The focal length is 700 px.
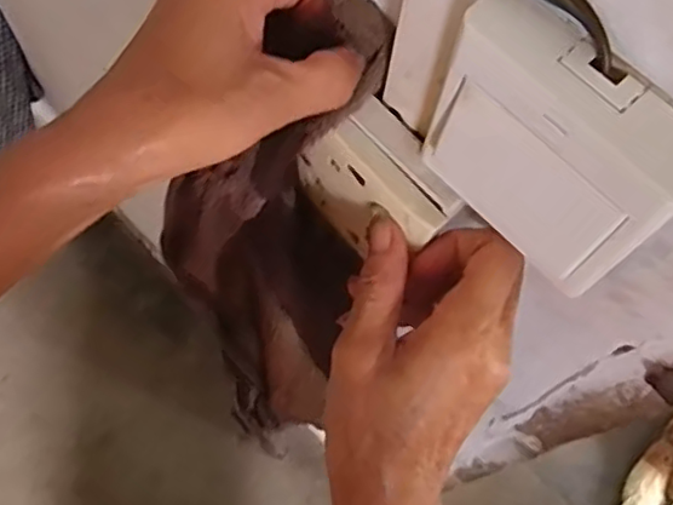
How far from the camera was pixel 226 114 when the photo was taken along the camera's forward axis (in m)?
0.265

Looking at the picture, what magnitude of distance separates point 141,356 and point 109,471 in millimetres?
220

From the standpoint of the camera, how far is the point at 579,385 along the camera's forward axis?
39.3 centimetres

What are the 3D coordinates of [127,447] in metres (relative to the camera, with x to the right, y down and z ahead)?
(-0.396, 0.370, 1.329)

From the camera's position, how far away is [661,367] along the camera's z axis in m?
0.318

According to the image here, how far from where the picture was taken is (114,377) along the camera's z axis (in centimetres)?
136.5

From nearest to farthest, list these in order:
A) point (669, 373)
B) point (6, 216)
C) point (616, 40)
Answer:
point (616, 40), point (6, 216), point (669, 373)

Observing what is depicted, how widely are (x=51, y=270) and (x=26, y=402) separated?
25.9 centimetres

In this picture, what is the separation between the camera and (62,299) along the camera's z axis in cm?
139.5

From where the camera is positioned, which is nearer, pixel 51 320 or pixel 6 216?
pixel 6 216

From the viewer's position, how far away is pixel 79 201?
25.6cm

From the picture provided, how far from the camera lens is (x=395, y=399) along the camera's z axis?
0.282m

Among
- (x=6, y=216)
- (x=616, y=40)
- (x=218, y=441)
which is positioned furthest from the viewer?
(x=218, y=441)

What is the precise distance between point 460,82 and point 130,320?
1.259 m

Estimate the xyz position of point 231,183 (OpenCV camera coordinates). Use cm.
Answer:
(-4.5, -3.0, 30.1)

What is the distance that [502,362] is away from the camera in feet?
0.956

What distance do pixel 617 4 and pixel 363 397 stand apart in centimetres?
16.9

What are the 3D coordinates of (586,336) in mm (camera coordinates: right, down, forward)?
(123, 41, 347)

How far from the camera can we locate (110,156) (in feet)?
0.824

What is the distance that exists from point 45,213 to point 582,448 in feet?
4.438

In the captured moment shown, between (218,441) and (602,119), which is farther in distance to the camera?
(218,441)

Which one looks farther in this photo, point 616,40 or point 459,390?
point 459,390

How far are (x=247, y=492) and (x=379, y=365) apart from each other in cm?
111.4
